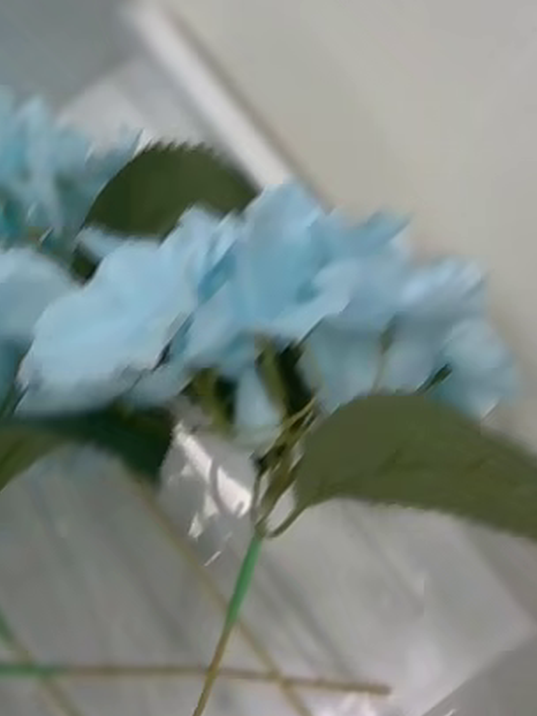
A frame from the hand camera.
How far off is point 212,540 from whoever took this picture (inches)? About 12.6 inches from the camera.
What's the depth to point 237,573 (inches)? Around 12.5 inches.
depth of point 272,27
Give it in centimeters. Depth: 34.0 centimeters.
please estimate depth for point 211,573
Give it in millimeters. Estimated at 319 millimeters.
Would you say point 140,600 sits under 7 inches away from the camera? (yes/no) No.
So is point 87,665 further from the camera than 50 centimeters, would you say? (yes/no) No.
